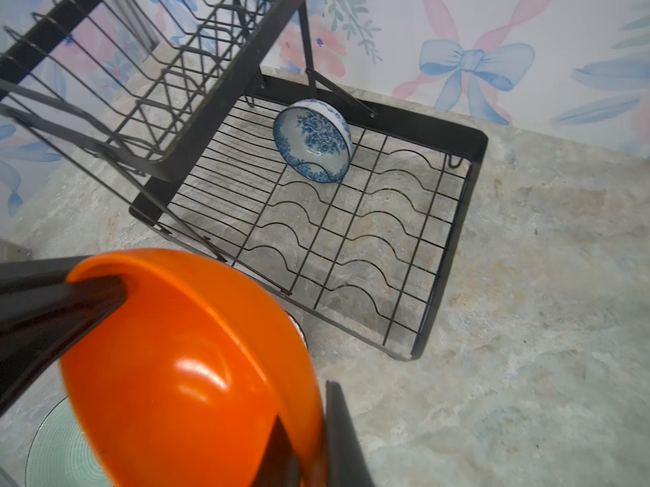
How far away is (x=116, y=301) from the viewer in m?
0.102

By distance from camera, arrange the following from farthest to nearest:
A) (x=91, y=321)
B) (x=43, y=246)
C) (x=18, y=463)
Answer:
1. (x=43, y=246)
2. (x=18, y=463)
3. (x=91, y=321)

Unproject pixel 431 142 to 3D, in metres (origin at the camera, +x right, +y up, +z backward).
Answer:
(0.153, 0.137, -0.404)

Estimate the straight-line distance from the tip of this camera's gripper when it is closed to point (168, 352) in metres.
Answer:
0.076

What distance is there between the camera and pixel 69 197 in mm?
467

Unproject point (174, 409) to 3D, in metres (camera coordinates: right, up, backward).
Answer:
(-0.072, -0.075, -0.127)

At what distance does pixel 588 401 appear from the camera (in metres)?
0.307

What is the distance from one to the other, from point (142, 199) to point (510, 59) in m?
0.531

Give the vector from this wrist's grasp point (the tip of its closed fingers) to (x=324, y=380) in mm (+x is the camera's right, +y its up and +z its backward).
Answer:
(5, -106, -239)

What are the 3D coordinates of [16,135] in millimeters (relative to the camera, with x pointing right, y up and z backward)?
(-586, 194, -485)

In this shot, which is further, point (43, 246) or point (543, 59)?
point (43, 246)

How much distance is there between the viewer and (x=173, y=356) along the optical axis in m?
0.128

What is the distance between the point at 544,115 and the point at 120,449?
57.0cm

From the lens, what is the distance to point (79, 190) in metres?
0.471

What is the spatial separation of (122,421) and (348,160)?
33.1cm

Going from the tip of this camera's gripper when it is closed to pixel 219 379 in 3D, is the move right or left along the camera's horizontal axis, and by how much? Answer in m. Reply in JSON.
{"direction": "left", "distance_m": 0.045}

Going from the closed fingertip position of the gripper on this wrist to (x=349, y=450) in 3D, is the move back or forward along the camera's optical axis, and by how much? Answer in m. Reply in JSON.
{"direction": "back", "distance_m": 0.029}

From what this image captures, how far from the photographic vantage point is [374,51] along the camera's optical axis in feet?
1.442

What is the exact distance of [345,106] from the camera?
41.1 centimetres

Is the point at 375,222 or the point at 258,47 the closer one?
the point at 258,47

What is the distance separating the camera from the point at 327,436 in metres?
0.071

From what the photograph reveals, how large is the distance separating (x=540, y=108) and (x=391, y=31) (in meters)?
0.239

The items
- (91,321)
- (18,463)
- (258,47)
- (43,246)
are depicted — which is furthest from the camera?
(43,246)

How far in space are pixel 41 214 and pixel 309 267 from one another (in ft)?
1.633

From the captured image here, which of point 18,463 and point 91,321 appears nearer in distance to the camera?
point 91,321

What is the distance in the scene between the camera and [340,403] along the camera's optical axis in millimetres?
81

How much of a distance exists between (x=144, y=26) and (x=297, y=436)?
0.829 metres
